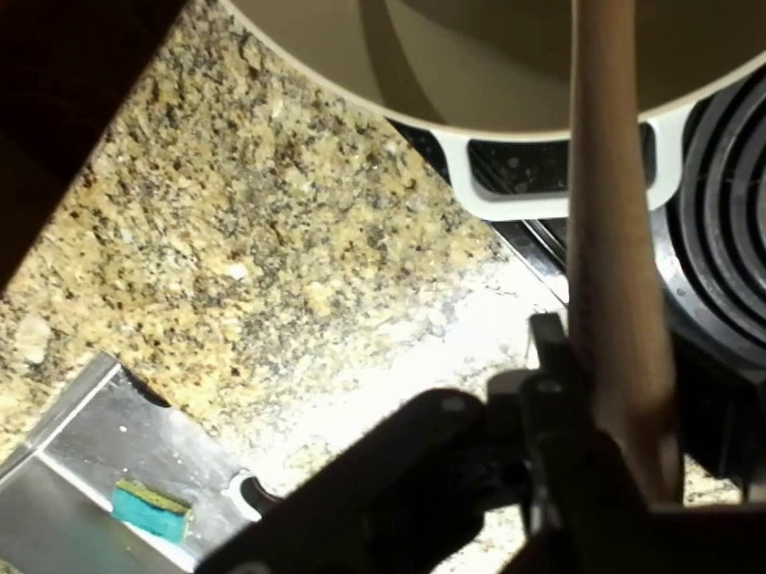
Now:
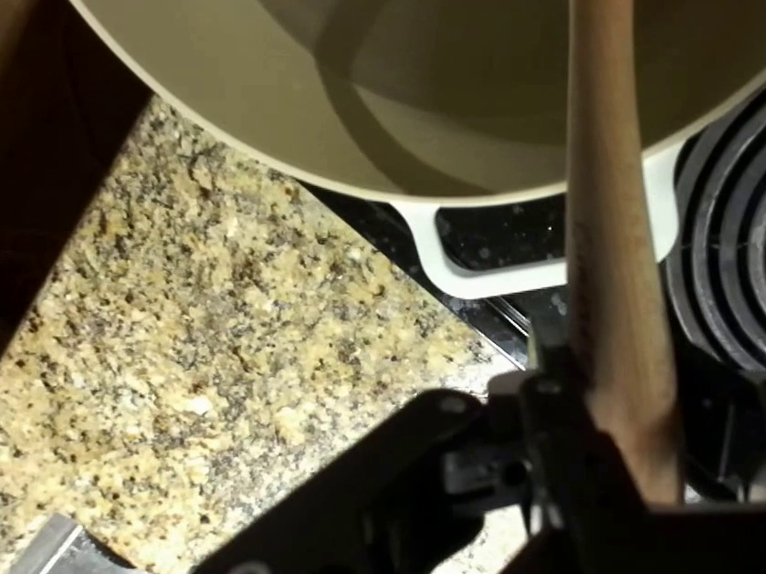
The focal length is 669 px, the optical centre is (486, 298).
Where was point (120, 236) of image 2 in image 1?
[171, 106]
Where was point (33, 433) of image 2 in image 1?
[84, 279]
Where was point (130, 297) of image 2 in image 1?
[177, 164]
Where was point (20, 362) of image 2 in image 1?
[74, 214]
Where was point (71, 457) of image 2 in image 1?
[118, 304]
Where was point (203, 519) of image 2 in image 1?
[233, 372]
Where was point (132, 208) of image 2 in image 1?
[184, 80]
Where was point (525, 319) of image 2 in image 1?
[543, 229]
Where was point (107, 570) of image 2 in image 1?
[141, 406]
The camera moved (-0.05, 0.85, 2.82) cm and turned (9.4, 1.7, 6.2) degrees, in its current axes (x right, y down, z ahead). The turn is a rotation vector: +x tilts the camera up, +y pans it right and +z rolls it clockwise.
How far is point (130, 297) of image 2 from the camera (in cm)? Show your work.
In image 1: (177, 164)
Lens distortion: small
Without the rotation = (177, 164) rotated by (-9.4, -1.7, -6.2) degrees = (151, 309)
Parallax in x = 151 - 130 = 21 px
Pixels from centre = 151 - 486 = -335 px
Depth = (focal length · move right - pixels from centre · move ahead) / parallax = (669 · (-0.05) - (-335) · 2.82) / 21 = (-33.45 - (-944.7)) / 21 = 911.25 / 21 = 43.4 cm
